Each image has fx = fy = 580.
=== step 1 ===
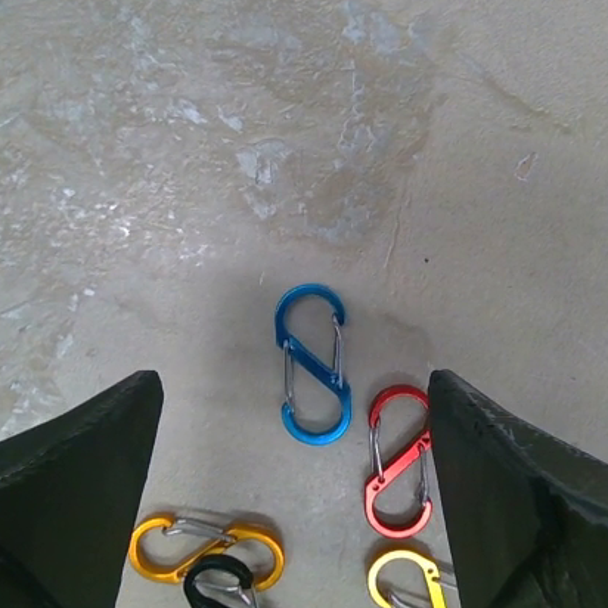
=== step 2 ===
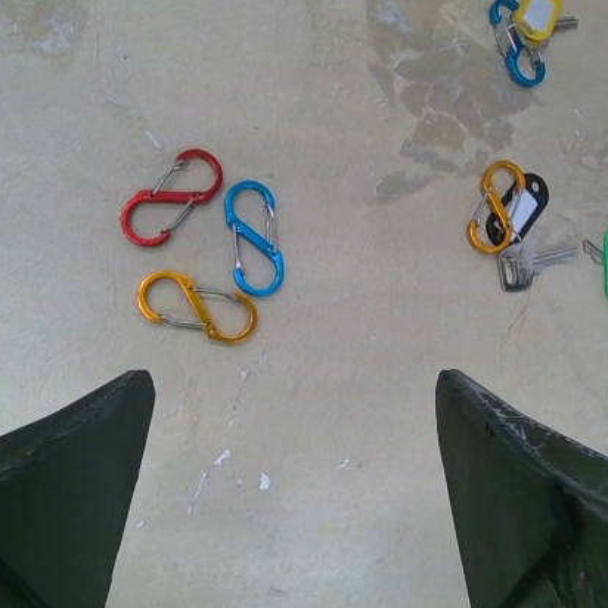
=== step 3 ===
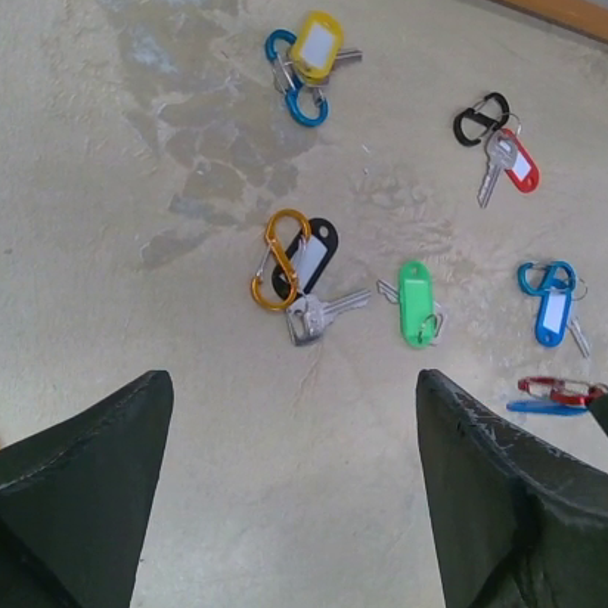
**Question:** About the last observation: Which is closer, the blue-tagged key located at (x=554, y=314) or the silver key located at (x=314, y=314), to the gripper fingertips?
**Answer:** The silver key

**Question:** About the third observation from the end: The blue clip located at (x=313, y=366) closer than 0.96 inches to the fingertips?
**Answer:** No

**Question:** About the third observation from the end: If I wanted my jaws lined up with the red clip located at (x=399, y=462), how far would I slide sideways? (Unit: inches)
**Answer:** 1.3 inches right

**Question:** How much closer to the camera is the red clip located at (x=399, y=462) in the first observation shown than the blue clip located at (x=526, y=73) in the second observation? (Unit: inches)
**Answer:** 5.1 inches

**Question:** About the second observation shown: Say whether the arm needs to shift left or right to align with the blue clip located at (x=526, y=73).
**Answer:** Right

